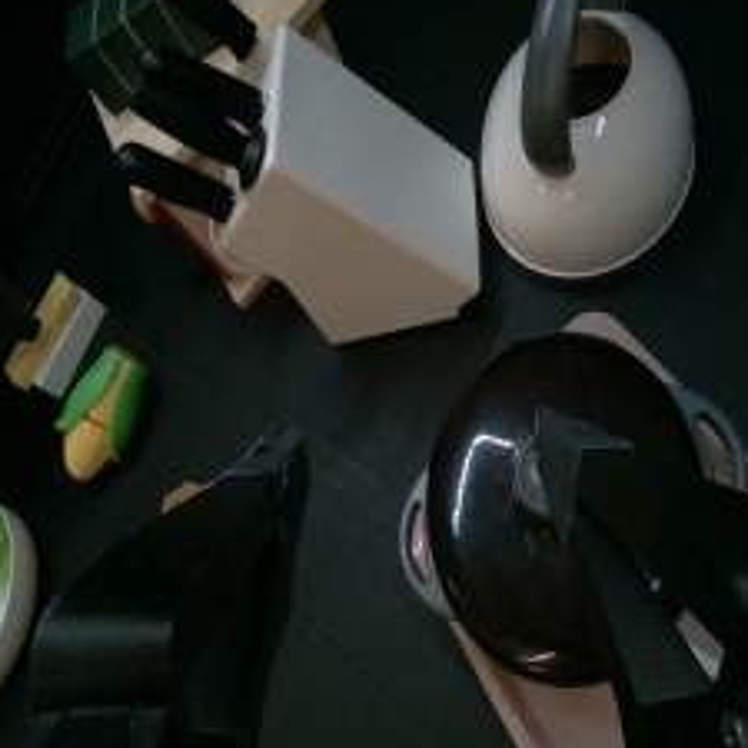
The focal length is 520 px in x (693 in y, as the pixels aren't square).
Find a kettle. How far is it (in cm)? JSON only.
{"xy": [590, 137], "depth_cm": 26.7}
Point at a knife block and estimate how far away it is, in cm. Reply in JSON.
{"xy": [357, 207], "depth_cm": 27.6}
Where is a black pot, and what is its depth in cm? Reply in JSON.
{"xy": [470, 546], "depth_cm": 22.5}
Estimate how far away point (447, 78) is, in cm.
41.9
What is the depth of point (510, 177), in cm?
29.6
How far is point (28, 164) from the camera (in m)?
0.636
